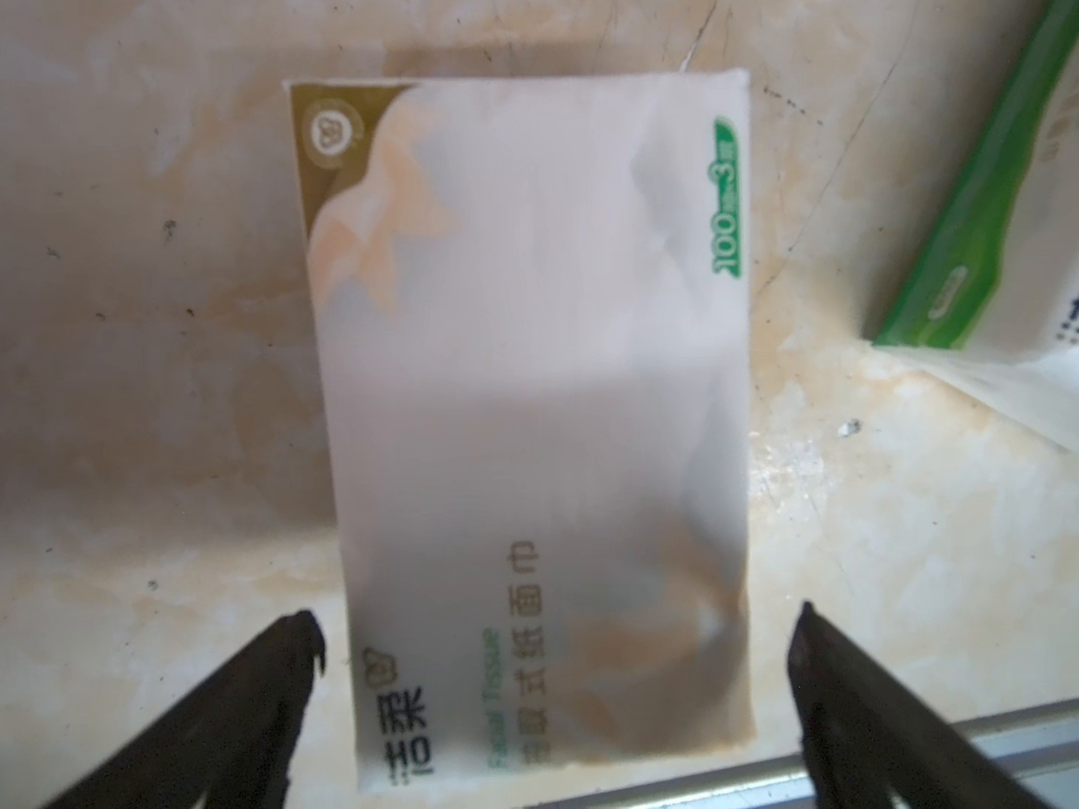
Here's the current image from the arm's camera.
<question>Not the length, the width: how wide is the white tissue pack?</question>
<answer>about 8.0 cm</answer>
<question>real length of the white tissue pack?</question>
<answer>about 12.3 cm</answer>
